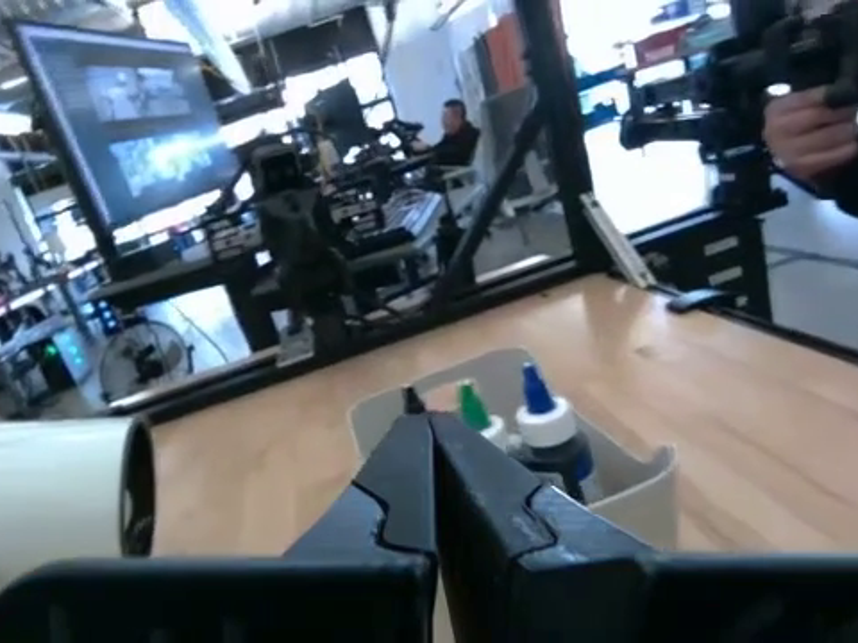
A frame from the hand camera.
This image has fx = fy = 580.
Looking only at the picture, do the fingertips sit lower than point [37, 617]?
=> no
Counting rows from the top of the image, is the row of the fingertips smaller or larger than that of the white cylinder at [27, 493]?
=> smaller
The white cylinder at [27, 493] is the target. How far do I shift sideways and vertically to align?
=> left 0.201 meters, down 0.142 meters
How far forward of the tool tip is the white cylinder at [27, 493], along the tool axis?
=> approx. 0.174 meters
